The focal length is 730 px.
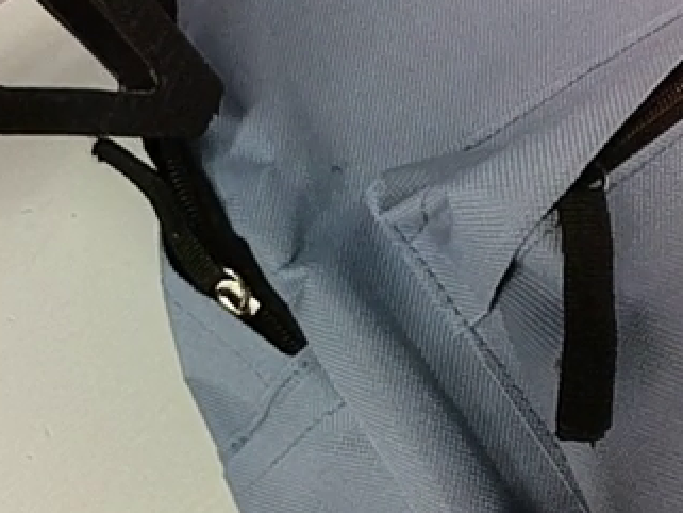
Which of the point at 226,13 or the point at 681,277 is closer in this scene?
the point at 681,277

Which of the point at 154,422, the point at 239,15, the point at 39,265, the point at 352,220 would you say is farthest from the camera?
the point at 39,265

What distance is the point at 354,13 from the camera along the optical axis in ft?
0.659

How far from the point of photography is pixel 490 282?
6.61 inches

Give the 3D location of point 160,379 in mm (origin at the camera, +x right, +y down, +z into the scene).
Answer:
(-70, 48, 276)

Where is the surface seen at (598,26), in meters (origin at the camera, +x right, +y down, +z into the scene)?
(0.072, -0.063, 0.188)

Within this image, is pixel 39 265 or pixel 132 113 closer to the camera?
pixel 132 113

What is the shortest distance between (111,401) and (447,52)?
0.598 feet

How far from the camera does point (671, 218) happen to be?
179 mm

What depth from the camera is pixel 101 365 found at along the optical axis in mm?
282

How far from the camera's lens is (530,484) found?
6.25 inches

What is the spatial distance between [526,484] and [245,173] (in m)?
0.103

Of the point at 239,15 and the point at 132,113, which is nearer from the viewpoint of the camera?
the point at 132,113

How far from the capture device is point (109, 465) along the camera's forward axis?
260 millimetres

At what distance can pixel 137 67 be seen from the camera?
15.7cm

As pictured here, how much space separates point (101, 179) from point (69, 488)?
5.86 inches

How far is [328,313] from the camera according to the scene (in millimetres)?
172

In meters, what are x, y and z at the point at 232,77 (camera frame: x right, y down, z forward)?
(-0.030, -0.050, 0.199)

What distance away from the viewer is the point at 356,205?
18.0cm

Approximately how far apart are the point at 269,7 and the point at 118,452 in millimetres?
170

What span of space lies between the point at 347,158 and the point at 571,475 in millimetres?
95

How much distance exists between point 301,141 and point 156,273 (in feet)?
0.452

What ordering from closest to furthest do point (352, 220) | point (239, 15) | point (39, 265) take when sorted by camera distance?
point (352, 220), point (239, 15), point (39, 265)
